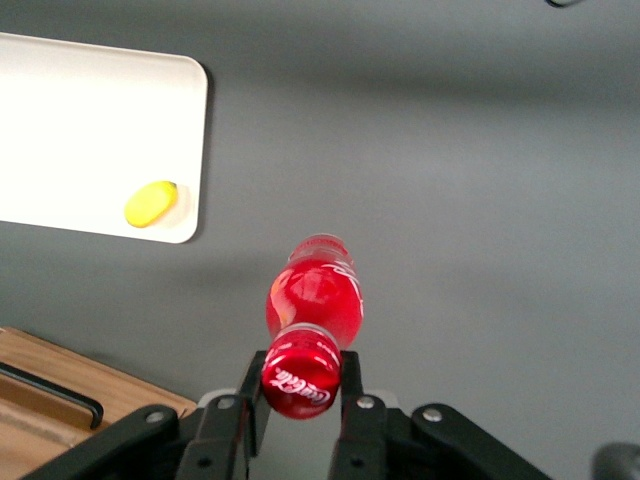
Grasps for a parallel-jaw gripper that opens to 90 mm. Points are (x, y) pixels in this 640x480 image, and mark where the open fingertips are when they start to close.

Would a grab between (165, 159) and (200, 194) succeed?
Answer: No

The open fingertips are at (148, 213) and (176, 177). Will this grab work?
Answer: No

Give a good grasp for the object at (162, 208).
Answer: [[133, 182], [178, 222]]

